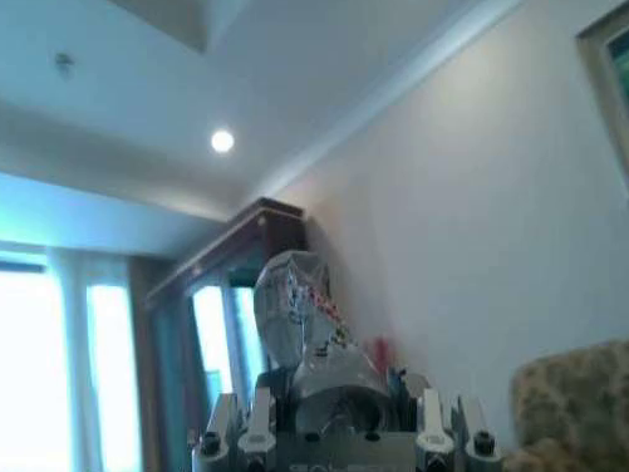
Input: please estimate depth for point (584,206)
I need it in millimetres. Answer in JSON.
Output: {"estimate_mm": 1867}
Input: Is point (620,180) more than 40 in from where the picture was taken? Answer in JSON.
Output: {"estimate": true}
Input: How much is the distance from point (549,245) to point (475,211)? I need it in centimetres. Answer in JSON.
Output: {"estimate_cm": 38.0}
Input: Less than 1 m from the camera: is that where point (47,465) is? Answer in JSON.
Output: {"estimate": false}
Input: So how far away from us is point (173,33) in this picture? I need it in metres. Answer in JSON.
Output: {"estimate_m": 2.035}
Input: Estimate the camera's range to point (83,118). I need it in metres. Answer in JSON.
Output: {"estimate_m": 2.346}
